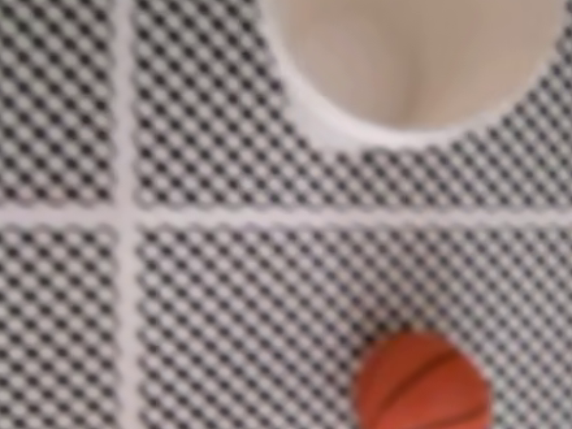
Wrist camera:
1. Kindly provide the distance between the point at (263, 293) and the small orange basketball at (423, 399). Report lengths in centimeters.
That's roughly 9.0 centimeters.
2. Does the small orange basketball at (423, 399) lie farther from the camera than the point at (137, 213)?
No
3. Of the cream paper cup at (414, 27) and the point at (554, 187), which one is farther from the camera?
The more distant is the point at (554, 187).
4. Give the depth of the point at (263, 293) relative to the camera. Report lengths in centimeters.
22.4 centimeters from the camera.
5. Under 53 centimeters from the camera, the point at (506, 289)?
Yes
